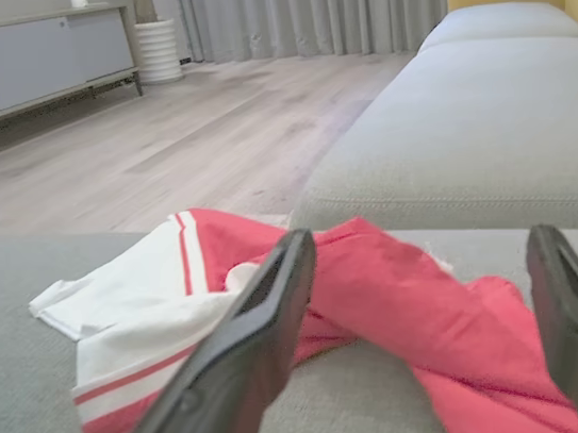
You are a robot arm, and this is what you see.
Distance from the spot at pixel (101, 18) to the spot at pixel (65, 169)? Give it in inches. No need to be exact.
roughly 45 inches

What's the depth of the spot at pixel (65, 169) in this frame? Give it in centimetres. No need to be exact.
Approximately 210 centimetres.

